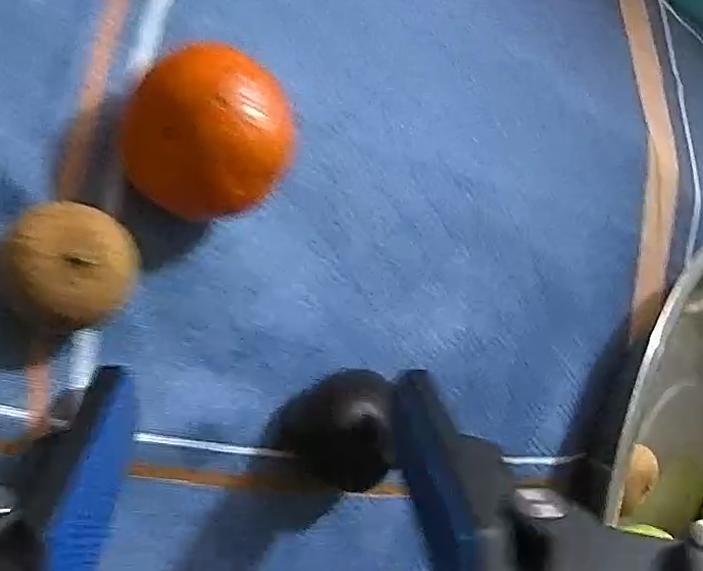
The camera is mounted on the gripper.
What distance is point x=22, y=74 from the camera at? About 0.116 meters.
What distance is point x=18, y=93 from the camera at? About 0.116 meters.
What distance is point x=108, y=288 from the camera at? About 0.108 meters.
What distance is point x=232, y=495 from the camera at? About 0.137 meters.
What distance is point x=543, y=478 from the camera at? About 0.191 meters.
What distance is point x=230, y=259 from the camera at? About 0.141 meters.
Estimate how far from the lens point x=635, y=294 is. About 0.225 meters.
